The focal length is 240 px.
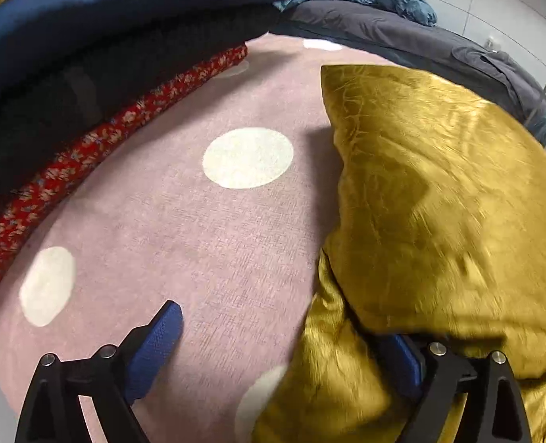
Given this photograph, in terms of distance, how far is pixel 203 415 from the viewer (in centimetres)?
8.9

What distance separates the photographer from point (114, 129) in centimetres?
17.9

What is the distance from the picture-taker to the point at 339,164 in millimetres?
173

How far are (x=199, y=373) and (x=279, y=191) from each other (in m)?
0.120

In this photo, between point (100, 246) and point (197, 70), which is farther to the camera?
point (197, 70)

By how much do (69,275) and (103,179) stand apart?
0.295 ft

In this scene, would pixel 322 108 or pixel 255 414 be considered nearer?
pixel 255 414

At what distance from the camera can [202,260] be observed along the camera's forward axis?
0.441ft

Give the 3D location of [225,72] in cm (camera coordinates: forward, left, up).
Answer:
(26.5, 6.1, 19.2)

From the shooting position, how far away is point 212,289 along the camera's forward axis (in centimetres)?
12.5

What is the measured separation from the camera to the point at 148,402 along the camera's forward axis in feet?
0.293

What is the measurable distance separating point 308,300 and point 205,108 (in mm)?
201

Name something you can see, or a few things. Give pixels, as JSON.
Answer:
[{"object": "gold coat", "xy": [452, 203]}]

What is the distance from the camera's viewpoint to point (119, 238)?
14.2 cm

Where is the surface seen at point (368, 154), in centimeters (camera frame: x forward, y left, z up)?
(10.7, -4.6, 3.3)

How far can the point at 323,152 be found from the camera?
0.586ft

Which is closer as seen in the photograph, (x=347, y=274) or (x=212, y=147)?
(x=347, y=274)

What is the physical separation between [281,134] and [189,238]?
0.369ft
